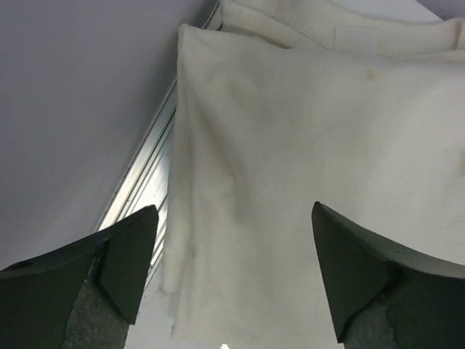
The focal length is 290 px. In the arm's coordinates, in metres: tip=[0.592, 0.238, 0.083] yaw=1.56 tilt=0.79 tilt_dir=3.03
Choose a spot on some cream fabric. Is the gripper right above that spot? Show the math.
Cream fabric: at (283, 130)
Where the gripper would land: (229, 200)
Offset right in the image ≈ 0.034 m
Offset up in the image ≈ 0.044 m
Image right, in the arm's axes = (cos(yaw), sin(yaw)) = (cos(1.56), sin(1.56)) = (0.011, 1.000)
Image up, in the arm's axes = (-sin(yaw), cos(yaw)) = (-1.000, 0.011)
Move = offset right × image right + offset up × image up = 0.034 × (0.011, 1.000) + 0.044 × (-1.000, 0.011) = (-0.044, 0.034) m
New position = tip + move = (0.592, 0.238) + (-0.044, 0.034) = (0.548, 0.272) m
Length of the move = √((-0.044)² + 0.034²) = 0.056 m
Lined up (within 0.02 m)? 0.056 ≥ 0.02, so no
